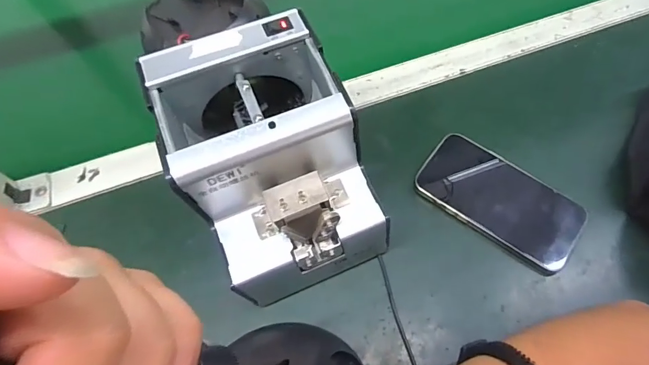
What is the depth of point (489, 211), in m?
0.401
